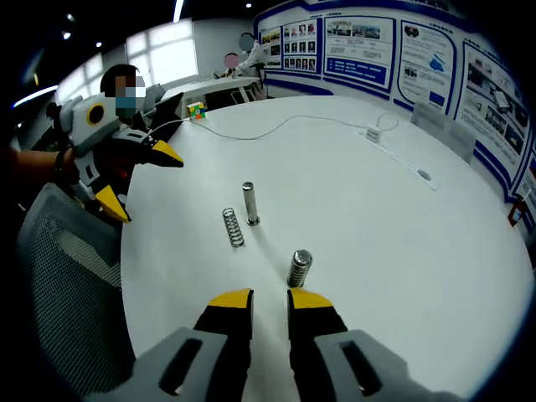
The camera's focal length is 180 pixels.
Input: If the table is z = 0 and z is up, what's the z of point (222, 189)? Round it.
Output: 0.00 m
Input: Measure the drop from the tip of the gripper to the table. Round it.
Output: 0.04 m
